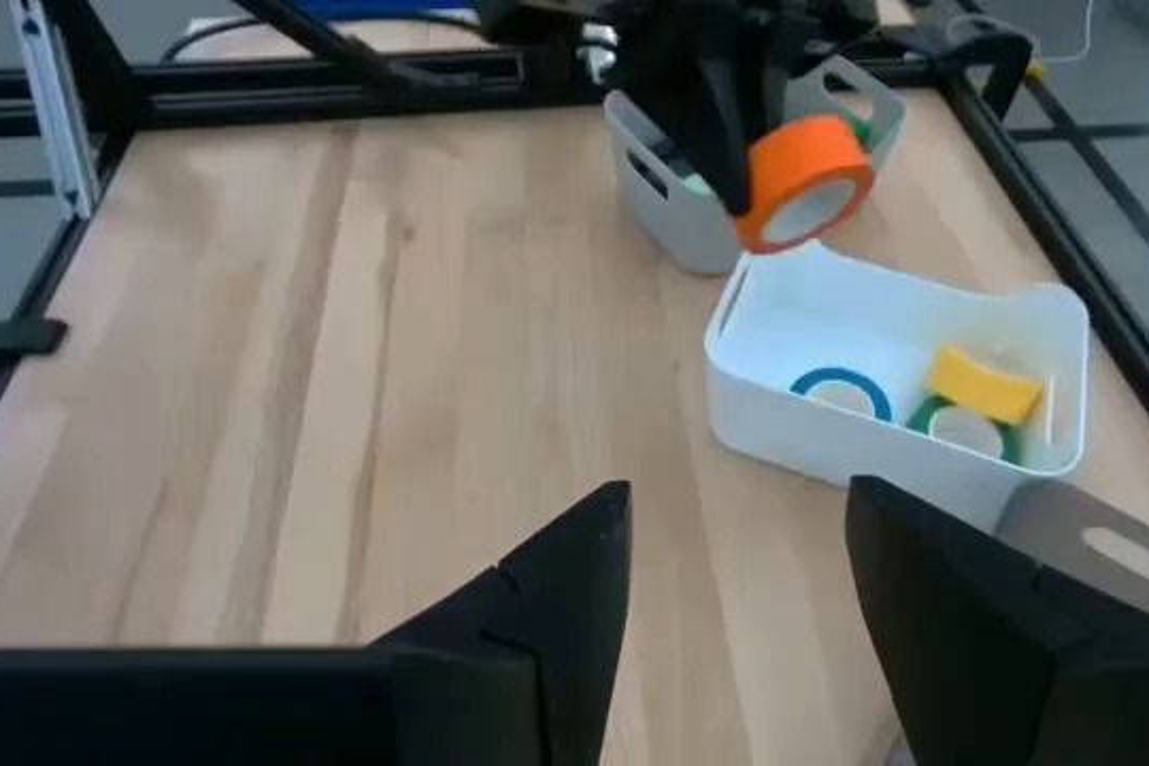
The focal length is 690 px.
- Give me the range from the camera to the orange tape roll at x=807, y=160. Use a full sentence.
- From the lens, the orange tape roll at x=807, y=160 is about 10.5 in away.
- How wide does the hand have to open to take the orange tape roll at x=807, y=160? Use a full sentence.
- To fit around the orange tape roll at x=807, y=160, the fingers should spread 1.8 in.
